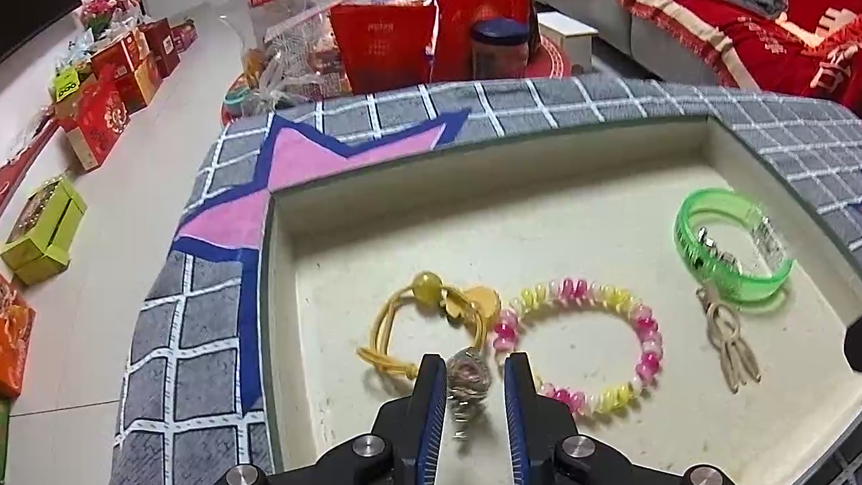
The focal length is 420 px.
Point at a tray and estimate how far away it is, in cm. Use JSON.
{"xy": [586, 202], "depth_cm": 23.1}
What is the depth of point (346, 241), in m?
0.21
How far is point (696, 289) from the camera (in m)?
0.19
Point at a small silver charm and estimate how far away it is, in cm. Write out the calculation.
Location: (466, 372)
Endpoints: (466, 348), (471, 422)
Apparent size = √((471 - 466)² + (422 - 348)²) = 74 px
True size ≈ 3.0 cm
Depth = focal length × true size / apparent size = 420 × 3.0 / 74 = 17.0 cm
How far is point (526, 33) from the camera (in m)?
0.58
